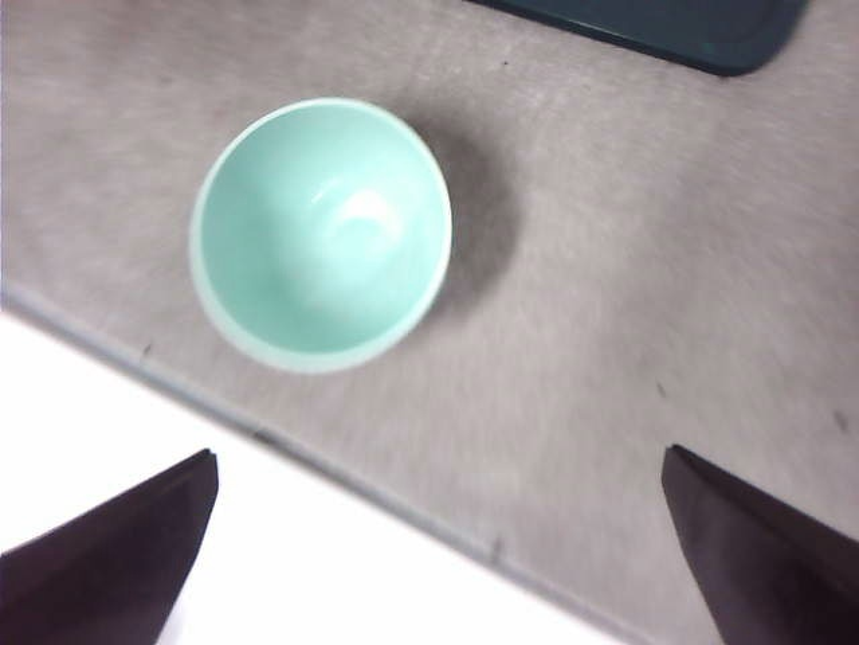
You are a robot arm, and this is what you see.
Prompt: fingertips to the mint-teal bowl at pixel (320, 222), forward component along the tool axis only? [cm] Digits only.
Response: 22

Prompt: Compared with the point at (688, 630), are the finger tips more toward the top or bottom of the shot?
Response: top

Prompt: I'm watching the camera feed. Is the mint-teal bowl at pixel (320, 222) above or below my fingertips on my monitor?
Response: above

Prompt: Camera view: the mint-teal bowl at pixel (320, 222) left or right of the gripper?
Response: left

